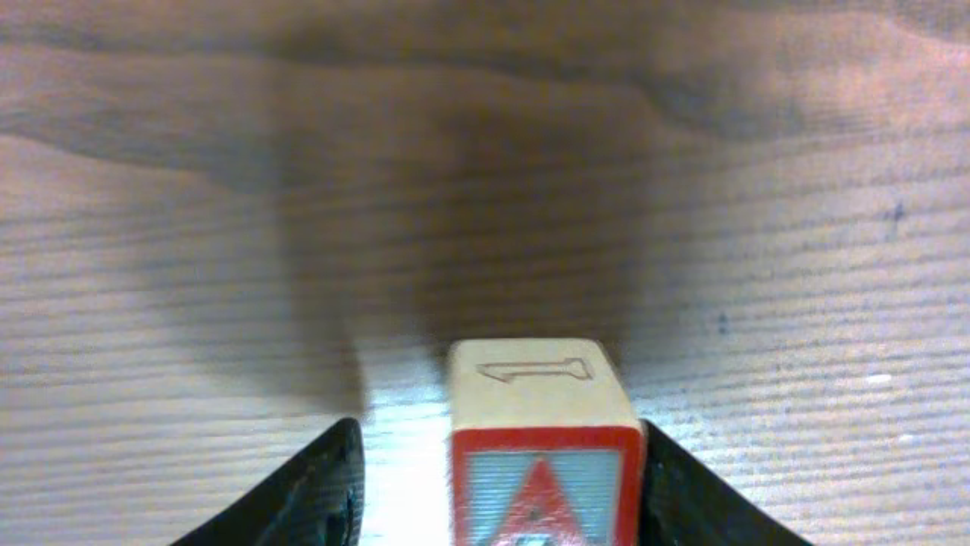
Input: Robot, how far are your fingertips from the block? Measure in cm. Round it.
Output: 3 cm
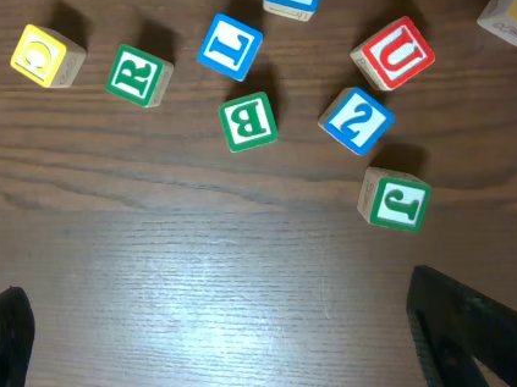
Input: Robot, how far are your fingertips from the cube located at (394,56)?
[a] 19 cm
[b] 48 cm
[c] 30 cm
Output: [a] 19 cm
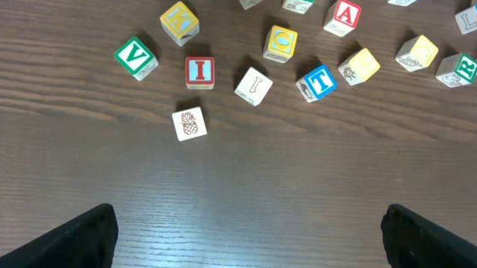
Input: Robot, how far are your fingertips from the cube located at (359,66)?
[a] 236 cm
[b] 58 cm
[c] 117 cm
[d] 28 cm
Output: [d] 28 cm
